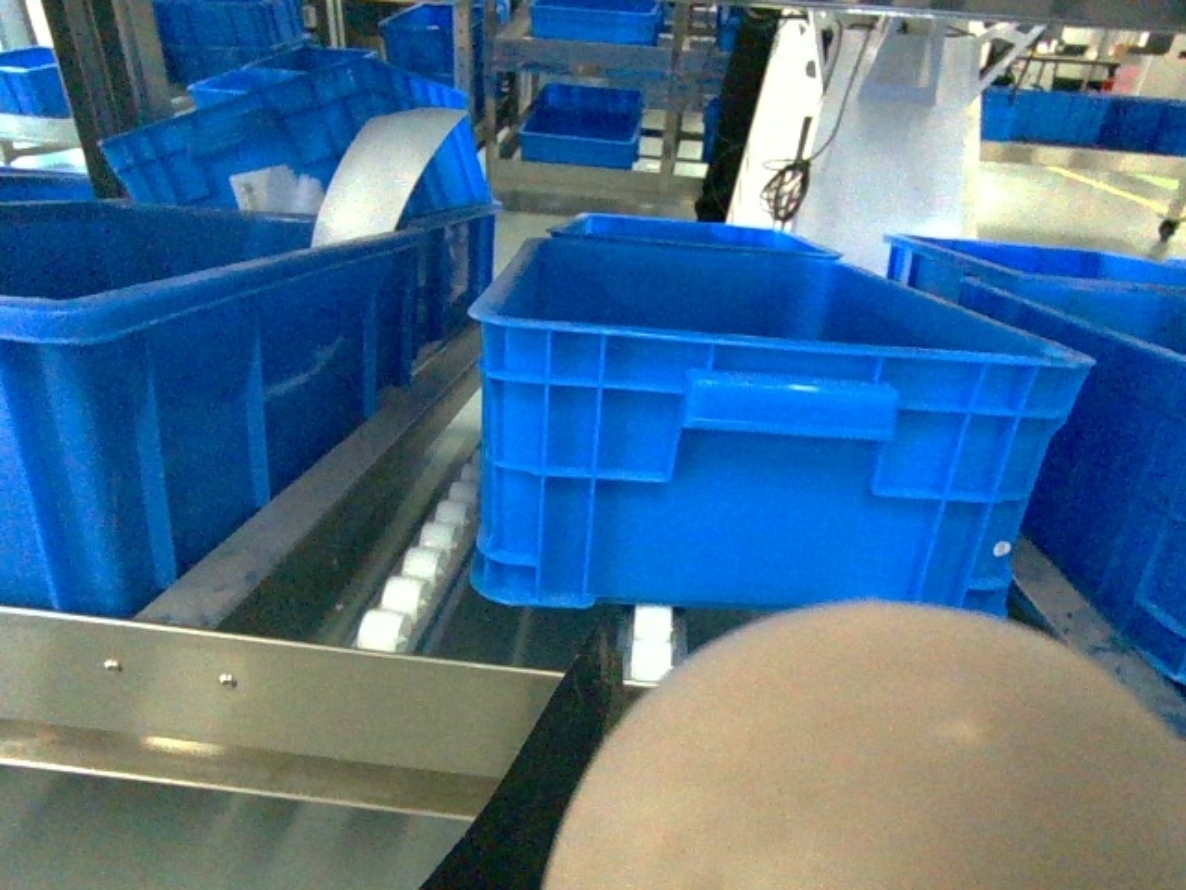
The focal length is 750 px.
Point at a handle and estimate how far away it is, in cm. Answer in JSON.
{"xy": [727, 399], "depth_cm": 36.3}
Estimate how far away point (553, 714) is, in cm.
9.9
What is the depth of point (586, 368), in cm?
36.6
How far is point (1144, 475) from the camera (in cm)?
43.8
